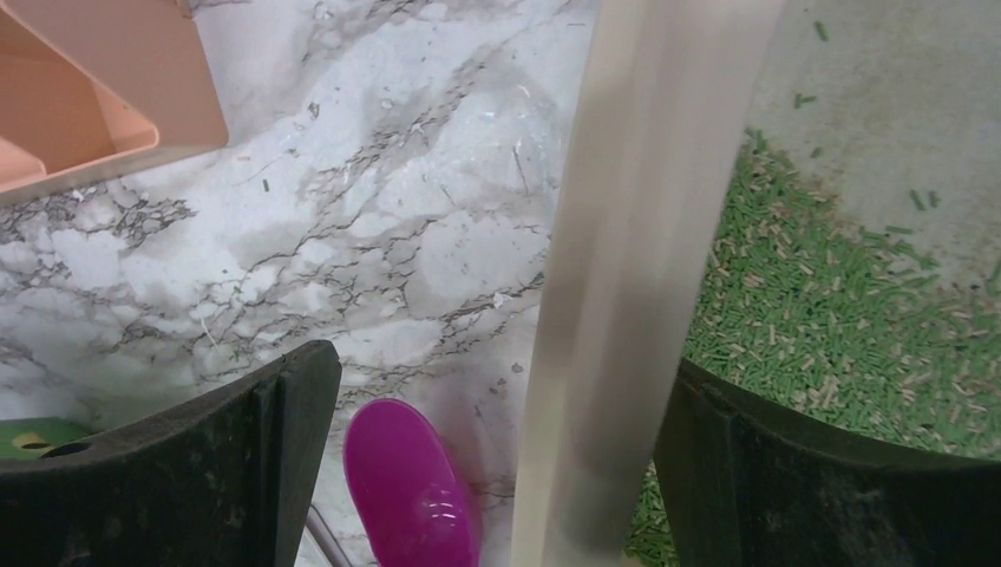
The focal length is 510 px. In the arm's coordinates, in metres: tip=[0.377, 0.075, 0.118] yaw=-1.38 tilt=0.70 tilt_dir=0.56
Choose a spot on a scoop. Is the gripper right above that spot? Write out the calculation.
Scoop: at (411, 495)
Spot straight below the gripper: (555, 279)
Error right in the picture ≈ -0.075 m
Error up in the picture ≈ -0.121 m
Picture right, in the arm's axes = (cos(yaw), sin(yaw)) = (cos(-1.38), sin(-1.38)) = (0.190, -0.982)
Picture up, in the arm's axes = (-sin(yaw), cos(yaw)) = (0.982, 0.190)
Move = error right · picture right + error up · picture up = -0.075 · (0.190, -0.982) + (-0.121) · (0.982, 0.190) = (-0.133, 0.051) m
Goal = tip + move = (0.377, 0.075) + (-0.133, 0.051) = (0.244, 0.126) m
Length of the move = √((-0.133)² + 0.051²) = 0.142 m
Lined up (within 0.02 m)? 0.142 ≥ 0.02, so no
